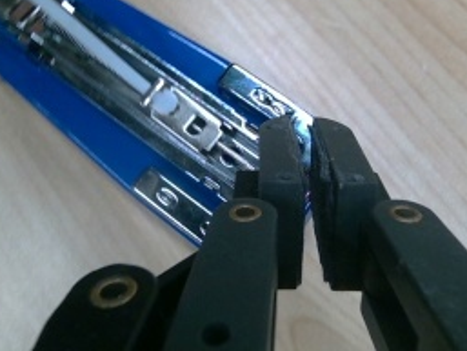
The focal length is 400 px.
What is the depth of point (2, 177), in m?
0.140
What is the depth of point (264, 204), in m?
0.071
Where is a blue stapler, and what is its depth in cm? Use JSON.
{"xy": [162, 110], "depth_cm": 12.0}
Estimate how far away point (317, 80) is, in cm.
14.9
